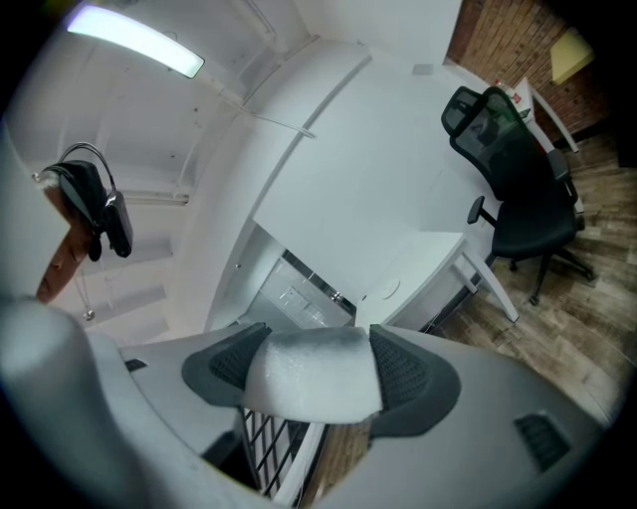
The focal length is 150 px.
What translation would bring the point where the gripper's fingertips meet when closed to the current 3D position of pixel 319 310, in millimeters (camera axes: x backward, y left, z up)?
(-4040, -92, -1581)

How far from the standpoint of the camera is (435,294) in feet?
3.714

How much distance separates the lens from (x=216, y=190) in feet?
5.494

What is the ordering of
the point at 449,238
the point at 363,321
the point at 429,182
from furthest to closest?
the point at 429,182 → the point at 363,321 → the point at 449,238

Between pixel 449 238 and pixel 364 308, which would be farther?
pixel 364 308

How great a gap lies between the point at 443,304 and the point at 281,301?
419.2 cm

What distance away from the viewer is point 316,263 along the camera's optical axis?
1457 mm

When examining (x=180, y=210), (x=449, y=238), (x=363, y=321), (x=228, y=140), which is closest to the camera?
(x=449, y=238)

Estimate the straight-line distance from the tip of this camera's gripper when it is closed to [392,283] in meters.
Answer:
0.972

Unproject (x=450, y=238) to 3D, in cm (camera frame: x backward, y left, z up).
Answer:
(-62.3, -68.4, 8.0)

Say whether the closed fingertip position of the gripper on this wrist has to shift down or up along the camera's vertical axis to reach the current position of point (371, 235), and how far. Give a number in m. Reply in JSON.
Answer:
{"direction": "up", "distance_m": 0.213}

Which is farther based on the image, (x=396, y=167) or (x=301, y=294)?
(x=301, y=294)

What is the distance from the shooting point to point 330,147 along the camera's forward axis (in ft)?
3.978

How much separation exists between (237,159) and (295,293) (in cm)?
360.9

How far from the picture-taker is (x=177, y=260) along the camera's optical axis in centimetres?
230.6

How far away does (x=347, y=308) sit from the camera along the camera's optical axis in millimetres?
3937

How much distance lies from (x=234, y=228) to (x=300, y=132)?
50.12 inches

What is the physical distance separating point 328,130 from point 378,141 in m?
0.473

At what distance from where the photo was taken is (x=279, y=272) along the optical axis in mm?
4272

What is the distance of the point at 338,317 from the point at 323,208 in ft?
11.530

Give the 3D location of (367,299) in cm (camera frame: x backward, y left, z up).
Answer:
(-115.1, -40.8, -37.2)

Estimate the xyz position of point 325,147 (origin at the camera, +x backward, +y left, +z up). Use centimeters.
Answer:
(-122.6, -8.3, 98.3)

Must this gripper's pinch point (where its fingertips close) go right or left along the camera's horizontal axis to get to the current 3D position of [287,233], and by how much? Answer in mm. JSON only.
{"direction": "left", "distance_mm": 295}

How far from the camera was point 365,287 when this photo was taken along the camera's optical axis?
1342mm

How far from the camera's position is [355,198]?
1235 millimetres

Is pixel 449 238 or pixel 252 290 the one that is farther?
pixel 252 290

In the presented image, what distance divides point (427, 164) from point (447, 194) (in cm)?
30.0
